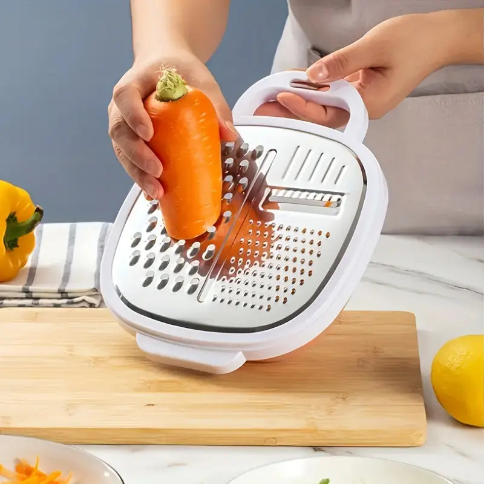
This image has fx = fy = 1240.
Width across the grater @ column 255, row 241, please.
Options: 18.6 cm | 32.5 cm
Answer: 18.6 cm
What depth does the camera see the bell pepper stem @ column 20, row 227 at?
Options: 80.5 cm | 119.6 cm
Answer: 119.6 cm
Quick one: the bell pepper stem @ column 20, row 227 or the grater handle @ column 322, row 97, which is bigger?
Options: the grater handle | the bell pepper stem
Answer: the grater handle
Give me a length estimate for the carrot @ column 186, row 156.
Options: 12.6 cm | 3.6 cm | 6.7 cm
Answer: 12.6 cm
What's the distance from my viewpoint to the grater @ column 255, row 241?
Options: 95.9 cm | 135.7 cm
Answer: 95.9 cm
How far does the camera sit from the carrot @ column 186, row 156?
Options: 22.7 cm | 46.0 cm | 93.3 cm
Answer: 93.3 cm
